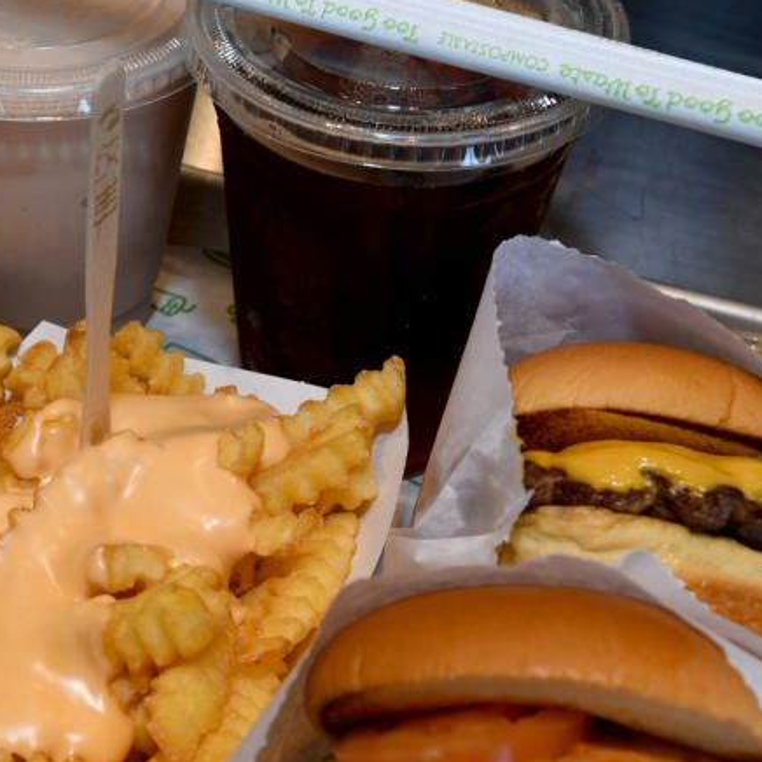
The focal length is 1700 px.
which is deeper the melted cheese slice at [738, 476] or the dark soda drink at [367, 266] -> the dark soda drink
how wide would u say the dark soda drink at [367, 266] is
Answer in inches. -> 3.1 inches
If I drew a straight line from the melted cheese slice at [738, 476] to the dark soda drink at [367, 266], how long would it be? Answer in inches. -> 4.4 inches
